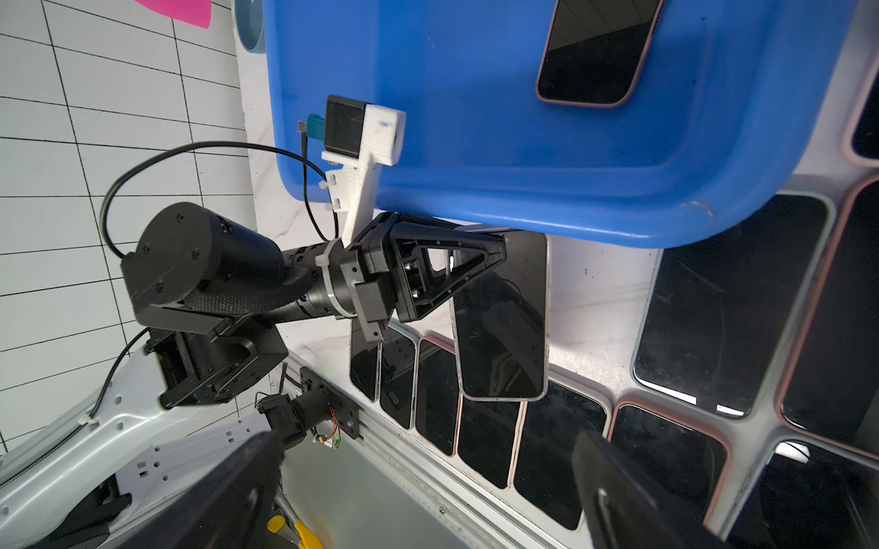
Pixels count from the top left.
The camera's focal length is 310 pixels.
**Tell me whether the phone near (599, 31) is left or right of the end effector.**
right

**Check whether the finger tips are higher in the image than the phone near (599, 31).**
no

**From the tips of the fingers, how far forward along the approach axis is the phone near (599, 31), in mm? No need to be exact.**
214 mm

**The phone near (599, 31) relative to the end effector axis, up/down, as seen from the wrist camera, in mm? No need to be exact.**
up 137 mm

